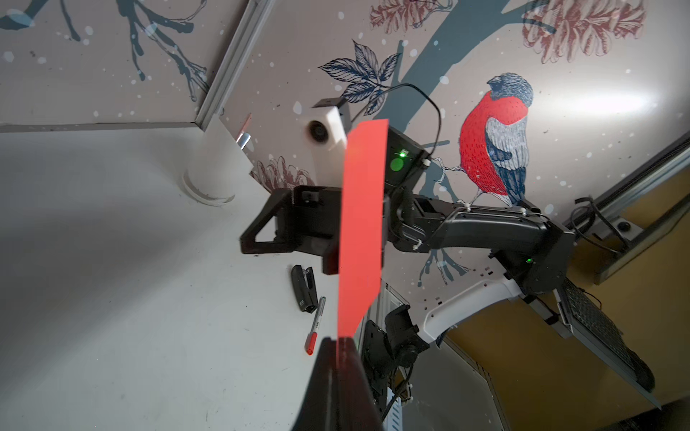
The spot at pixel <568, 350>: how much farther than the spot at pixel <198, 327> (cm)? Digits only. 44.2
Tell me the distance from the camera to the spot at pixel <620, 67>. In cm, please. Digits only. 55.4
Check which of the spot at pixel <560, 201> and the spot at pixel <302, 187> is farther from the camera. spot at pixel <560, 201>
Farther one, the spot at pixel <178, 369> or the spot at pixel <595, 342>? spot at pixel <595, 342>
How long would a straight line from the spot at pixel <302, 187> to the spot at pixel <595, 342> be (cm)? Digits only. 78.2
